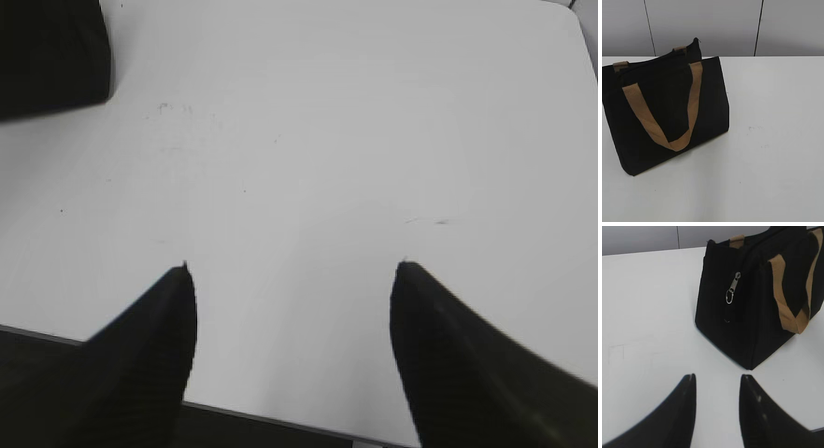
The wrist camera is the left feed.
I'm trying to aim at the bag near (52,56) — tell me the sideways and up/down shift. Left: 21 cm and up: 3 cm.
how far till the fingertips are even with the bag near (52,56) 33 cm.
